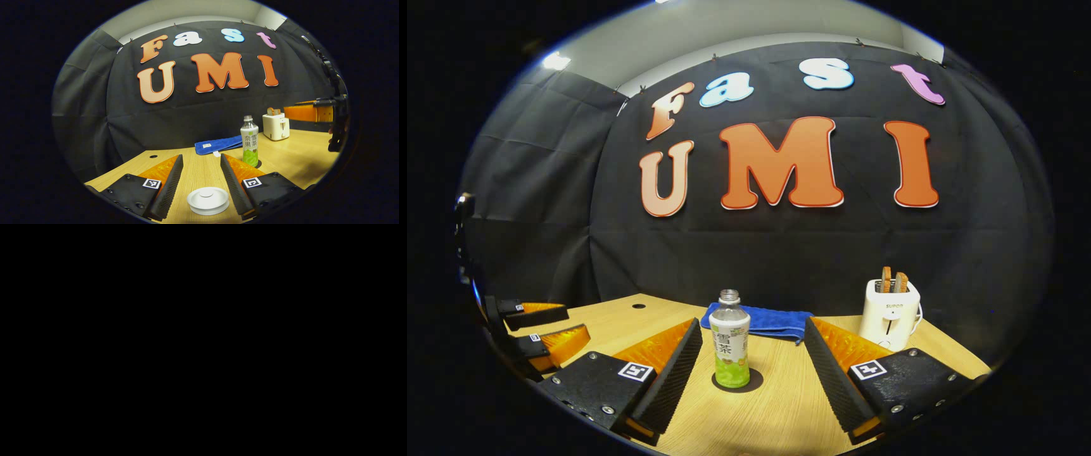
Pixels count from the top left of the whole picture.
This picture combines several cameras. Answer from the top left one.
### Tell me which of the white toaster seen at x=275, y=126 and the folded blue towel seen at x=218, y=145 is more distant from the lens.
Of the white toaster seen at x=275, y=126 and the folded blue towel seen at x=218, y=145, the more distant from the viewpoint is the folded blue towel.

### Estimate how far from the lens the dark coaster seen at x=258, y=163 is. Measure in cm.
Relative to the camera, the dark coaster seen at x=258, y=163 sits at a depth of 29.6 cm.

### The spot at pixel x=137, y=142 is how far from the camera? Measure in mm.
In this image, the depth of the spot at pixel x=137, y=142 is roughly 673 mm.

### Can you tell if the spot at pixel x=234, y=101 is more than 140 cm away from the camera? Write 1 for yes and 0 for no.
0

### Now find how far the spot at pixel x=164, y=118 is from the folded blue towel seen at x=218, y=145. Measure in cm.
From the folded blue towel seen at x=218, y=145 to the spot at pixel x=164, y=118 it is 41.2 cm.

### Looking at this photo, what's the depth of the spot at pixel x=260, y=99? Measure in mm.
The distance from the camera to the spot at pixel x=260, y=99 is 610 mm.

